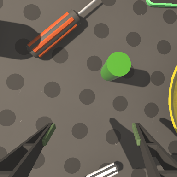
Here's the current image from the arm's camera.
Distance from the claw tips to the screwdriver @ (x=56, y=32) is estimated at 5.3 inches.
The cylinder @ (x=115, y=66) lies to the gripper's right.
